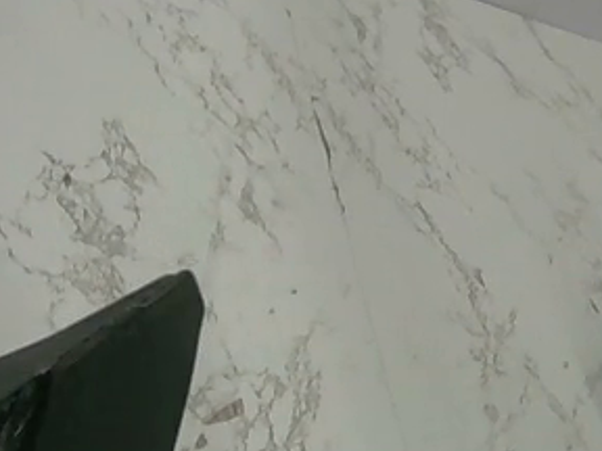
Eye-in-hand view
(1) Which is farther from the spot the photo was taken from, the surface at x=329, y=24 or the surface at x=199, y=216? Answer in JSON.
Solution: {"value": "surface at x=329, y=24"}
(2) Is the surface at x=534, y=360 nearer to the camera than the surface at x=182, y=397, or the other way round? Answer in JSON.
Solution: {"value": "surface at x=182, y=397"}
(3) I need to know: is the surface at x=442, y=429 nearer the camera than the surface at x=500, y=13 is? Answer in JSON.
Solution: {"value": true}
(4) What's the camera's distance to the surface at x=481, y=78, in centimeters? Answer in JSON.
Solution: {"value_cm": 74.5}
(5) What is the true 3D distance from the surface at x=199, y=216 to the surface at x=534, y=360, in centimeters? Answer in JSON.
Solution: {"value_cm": 26.8}
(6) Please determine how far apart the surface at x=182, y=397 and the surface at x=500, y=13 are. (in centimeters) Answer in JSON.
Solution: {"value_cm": 76.1}
